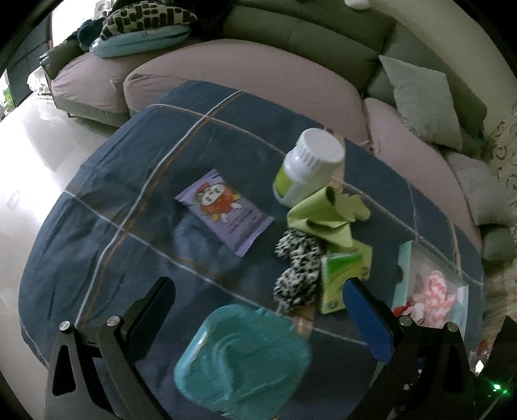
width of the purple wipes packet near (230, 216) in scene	5 cm
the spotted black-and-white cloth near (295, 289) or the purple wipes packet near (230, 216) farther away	the purple wipes packet
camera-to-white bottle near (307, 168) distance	19 cm
